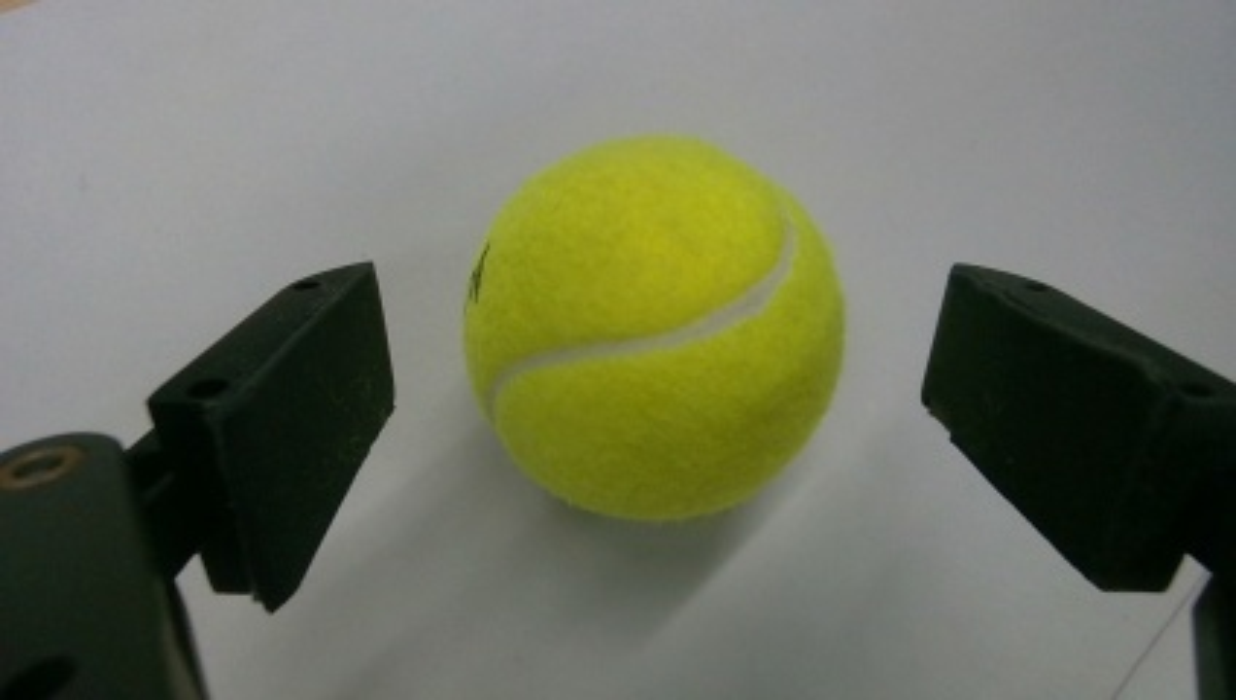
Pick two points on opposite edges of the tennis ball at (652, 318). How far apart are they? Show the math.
Real size ≈ 5.9 cm
Edge pixels: (652, 138), (652, 520)
Size in pixels = 520 - 138 = 382 px
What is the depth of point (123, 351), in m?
0.138
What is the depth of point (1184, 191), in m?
0.186
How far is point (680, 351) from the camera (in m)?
0.084
